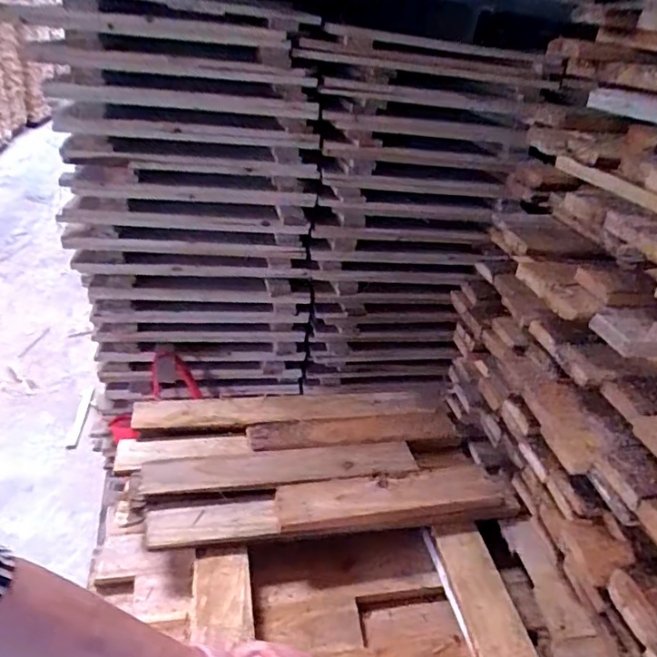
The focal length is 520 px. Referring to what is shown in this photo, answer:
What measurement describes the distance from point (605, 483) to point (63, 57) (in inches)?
44.37

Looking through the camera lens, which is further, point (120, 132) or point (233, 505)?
point (120, 132)

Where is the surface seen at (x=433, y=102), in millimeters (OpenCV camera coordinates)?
(205, -442, 1017)

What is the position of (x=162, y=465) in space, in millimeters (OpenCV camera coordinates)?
(-223, 185, 701)

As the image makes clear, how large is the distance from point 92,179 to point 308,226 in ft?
1.47

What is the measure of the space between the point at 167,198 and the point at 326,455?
66.6 cm

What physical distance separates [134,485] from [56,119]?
2.476 ft

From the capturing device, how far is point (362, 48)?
96.6 cm

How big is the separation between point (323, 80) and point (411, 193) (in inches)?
11.34

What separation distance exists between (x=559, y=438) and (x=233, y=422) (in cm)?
45.9

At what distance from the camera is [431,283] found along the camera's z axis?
1272 mm

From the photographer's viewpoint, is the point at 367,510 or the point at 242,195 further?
the point at 242,195

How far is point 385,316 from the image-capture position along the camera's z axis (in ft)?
4.27

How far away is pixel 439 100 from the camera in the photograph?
1.06m

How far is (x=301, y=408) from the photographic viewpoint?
0.82 meters

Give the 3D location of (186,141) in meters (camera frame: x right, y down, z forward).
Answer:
(-0.294, -0.388, 1.079)

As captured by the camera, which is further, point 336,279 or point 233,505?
point 336,279

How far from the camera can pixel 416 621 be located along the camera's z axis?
2.115 ft

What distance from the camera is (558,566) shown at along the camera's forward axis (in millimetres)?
612

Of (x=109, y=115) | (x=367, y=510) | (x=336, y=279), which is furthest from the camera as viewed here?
(x=336, y=279)

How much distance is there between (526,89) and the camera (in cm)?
110.6

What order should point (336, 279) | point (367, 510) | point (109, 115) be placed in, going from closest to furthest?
point (367, 510) → point (109, 115) → point (336, 279)

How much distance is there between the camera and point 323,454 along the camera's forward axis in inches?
29.45
